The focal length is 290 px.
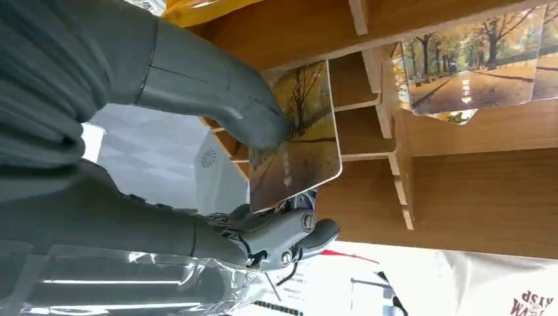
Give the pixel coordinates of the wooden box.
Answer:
(460, 198)

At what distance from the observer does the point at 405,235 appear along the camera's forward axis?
194mm

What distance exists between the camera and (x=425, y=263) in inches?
24.52

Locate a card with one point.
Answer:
(303, 138)

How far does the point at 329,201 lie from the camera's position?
237 millimetres
